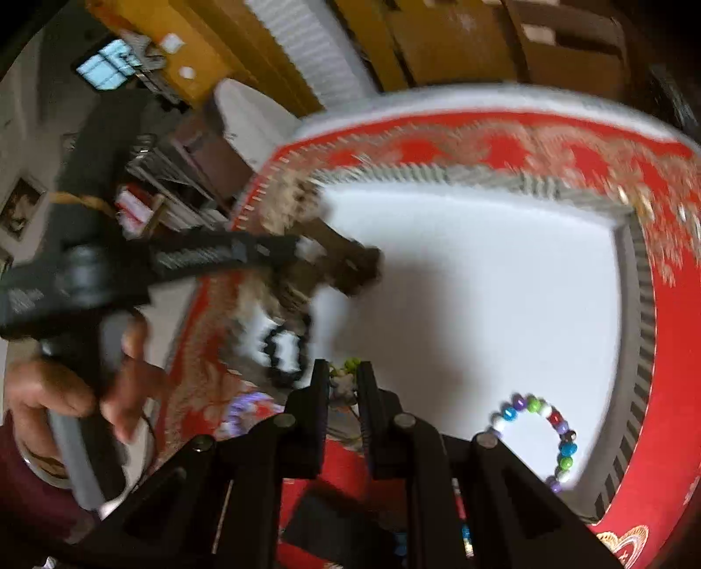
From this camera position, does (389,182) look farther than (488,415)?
Yes

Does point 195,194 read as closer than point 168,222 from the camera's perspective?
Yes

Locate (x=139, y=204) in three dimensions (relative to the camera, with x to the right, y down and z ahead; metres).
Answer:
(-1.777, -0.846, 1.788)

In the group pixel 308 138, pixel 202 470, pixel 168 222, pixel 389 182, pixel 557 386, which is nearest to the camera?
pixel 202 470

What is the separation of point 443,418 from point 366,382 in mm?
93

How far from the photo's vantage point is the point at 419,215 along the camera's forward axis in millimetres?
233

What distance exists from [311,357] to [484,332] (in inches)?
5.48

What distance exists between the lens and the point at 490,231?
19.4 centimetres

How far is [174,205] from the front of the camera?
1998 millimetres

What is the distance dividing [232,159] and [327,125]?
589mm

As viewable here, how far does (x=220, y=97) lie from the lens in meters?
0.595

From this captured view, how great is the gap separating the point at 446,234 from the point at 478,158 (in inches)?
4.54

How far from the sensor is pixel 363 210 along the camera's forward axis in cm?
26.8

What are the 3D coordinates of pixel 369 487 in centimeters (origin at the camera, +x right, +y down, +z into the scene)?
(2.2, 13.6, 15.8)

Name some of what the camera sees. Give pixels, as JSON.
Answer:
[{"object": "beaded bracelet", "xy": [539, 433]}]

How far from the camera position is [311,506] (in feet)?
0.487

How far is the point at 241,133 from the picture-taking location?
711 mm

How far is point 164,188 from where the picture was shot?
1.741 m
